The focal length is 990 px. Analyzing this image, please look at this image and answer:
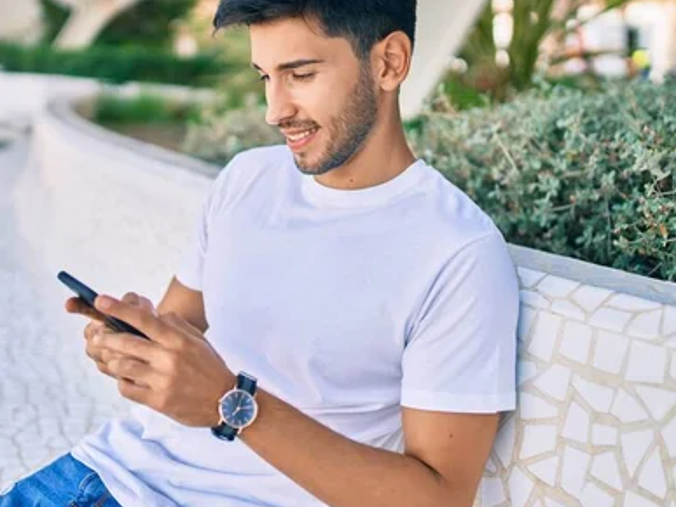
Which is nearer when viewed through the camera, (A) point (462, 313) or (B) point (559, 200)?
(A) point (462, 313)

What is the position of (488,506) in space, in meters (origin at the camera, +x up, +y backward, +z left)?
(-0.50, -1.98, -0.30)

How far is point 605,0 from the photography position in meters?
6.61

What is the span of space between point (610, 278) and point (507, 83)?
4317 millimetres

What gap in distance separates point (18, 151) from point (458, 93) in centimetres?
791

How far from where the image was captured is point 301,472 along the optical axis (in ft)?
5.02

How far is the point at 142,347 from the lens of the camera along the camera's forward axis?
4.83 feet

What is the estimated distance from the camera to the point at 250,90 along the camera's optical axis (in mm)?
8769

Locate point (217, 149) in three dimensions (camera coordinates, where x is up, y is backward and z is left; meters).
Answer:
(0.67, -6.36, 0.78)

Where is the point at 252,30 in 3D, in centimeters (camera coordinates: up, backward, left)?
(40, -177, 15)

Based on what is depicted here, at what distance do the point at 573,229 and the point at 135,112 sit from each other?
32.5ft

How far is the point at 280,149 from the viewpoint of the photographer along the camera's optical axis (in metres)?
2.09

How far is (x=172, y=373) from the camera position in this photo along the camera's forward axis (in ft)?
4.77

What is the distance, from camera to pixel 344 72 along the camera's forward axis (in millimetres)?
1772

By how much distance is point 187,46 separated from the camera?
34264mm

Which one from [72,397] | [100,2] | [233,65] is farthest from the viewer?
[100,2]

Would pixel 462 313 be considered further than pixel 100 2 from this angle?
No

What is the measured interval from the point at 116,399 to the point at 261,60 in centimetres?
223

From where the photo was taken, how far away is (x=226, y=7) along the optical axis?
1737mm

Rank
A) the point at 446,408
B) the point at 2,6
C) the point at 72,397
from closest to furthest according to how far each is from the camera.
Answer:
the point at 446,408, the point at 72,397, the point at 2,6

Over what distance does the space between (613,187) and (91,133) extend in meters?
4.85

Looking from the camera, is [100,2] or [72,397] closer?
[72,397]

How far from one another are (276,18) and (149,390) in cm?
69
